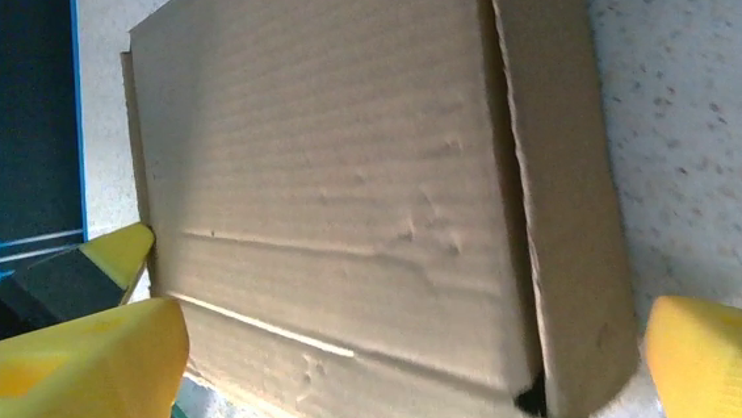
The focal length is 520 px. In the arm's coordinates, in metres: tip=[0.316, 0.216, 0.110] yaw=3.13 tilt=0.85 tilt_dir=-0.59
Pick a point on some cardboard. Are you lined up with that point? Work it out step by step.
Cardboard: pixel (369, 124)
Where the gripper would land if lowered straight down: (547, 266)
Gap right in the image: about -0.056 m
Gap up in the image: about 0.034 m
Image right, in the arm's axes = (cos(yaw), sin(yaw)) = (cos(3.13), sin(3.13)) = (-1.000, 0.012)
Image up, in the arm's axes = (-sin(yaw), cos(yaw)) = (-0.012, -1.000)
Move = gap right * image right + gap up * image up = -0.056 * (-1.000, 0.012) + 0.034 * (-0.012, -1.000) = (0.056, -0.035) m
Goal = tip + move = (0.316, 0.216) + (0.056, -0.035) = (0.372, 0.181) m
Length of the move = sqrt(0.056^2 + (-0.035)^2) = 0.066 m
Lined up (within 0.02 m)? 0.066 >= 0.02, so no
